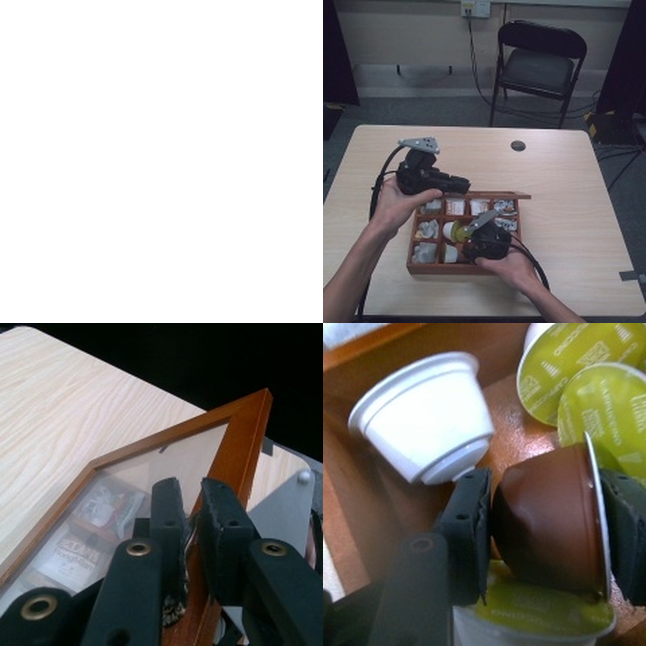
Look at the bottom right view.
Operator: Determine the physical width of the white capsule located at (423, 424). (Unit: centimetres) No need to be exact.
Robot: roughly 5 centimetres
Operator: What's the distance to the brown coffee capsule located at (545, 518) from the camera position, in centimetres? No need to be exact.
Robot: Around 7 centimetres.
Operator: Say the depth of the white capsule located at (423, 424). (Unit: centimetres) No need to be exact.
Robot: I'd estimate 10 centimetres.
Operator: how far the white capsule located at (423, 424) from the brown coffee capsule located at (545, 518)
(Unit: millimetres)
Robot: Looks like 51 millimetres.
